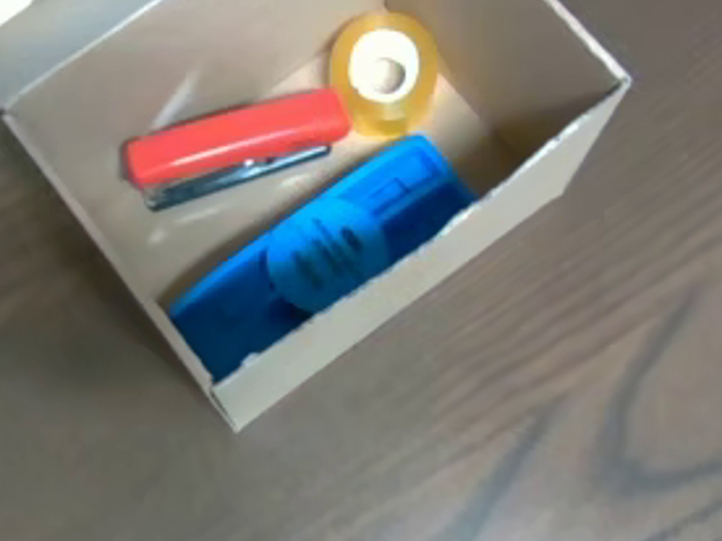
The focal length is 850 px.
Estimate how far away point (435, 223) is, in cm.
37.5
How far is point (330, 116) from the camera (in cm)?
38.0
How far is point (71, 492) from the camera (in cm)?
38.5
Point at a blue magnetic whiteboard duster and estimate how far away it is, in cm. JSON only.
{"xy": [383, 213], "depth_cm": 37.6}
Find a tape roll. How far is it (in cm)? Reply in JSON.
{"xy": [383, 71], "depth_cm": 40.4}
